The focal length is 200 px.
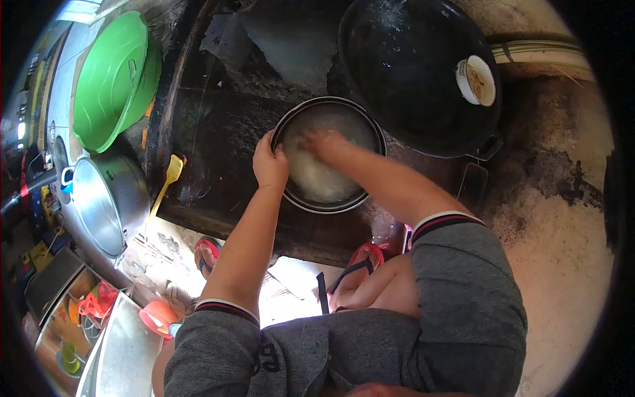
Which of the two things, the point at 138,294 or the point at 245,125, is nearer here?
the point at 245,125

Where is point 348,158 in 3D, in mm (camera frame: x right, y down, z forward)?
(69, -79, 351)

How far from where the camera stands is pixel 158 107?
0.411 metres

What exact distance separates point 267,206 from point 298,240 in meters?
0.290

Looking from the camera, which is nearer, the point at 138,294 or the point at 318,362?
the point at 318,362

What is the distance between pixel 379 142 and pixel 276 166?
0.209 m

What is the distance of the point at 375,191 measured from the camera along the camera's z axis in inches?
12.05

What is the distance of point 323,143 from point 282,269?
0.357 meters

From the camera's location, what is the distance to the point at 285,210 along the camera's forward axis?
59.2 centimetres

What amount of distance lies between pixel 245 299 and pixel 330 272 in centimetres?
35.0

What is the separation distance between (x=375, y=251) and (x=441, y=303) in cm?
41.4

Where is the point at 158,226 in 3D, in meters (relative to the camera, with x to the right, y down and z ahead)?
(-0.490, 0.078, 0.524)

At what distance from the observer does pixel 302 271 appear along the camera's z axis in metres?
0.553

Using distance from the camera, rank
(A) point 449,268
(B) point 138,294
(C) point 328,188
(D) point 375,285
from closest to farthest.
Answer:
1. (A) point 449,268
2. (D) point 375,285
3. (C) point 328,188
4. (B) point 138,294

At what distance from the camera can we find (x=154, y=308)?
646mm

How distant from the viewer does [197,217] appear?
0.554 meters

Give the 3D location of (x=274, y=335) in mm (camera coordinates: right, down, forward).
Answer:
(-41, 153, 198)

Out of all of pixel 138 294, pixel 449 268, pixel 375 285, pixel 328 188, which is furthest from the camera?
pixel 138 294

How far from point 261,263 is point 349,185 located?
26.2 cm

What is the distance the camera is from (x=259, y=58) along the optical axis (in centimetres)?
42.4

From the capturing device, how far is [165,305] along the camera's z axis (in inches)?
26.85

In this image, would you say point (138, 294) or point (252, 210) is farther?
point (138, 294)

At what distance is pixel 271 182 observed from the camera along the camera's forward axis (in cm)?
35.3
